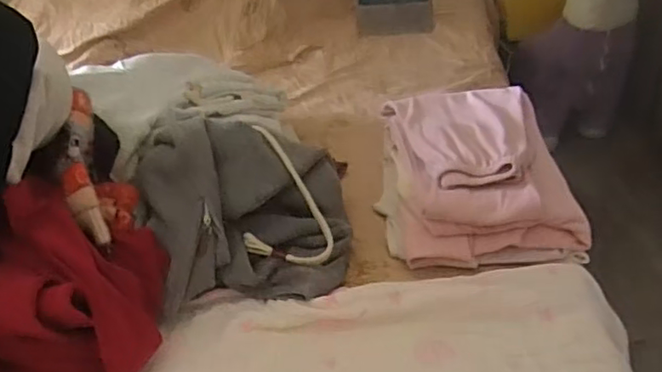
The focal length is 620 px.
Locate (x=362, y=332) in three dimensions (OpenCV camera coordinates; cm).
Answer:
(3.4, 15.6, 66.3)

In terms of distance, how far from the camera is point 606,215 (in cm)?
136.9

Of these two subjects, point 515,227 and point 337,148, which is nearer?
point 515,227

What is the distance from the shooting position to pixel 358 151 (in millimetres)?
1006

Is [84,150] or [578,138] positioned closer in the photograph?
[84,150]

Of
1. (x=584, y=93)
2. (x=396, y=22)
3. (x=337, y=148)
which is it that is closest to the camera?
(x=337, y=148)

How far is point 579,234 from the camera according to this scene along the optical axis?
726 millimetres

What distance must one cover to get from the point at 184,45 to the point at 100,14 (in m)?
0.233

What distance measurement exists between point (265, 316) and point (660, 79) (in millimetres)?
1294

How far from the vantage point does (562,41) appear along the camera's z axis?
1.613m

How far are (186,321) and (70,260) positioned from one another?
16.7 centimetres

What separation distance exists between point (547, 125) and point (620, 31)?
296mm

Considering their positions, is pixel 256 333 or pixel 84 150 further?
pixel 84 150

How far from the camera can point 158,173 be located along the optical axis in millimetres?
746

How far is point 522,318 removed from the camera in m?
0.656

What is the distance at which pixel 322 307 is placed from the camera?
68.9 centimetres

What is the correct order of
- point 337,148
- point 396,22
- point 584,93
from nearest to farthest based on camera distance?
1. point 337,148
2. point 396,22
3. point 584,93

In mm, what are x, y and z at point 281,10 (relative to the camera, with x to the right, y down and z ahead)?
(-122, -431, 1527)

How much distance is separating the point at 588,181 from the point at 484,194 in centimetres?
86.7

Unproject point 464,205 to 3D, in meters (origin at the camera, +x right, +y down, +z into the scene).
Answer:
(0.159, 0.024, 0.742)

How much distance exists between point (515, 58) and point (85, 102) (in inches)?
50.09

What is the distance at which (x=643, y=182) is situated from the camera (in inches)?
55.51

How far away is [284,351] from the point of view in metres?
0.655
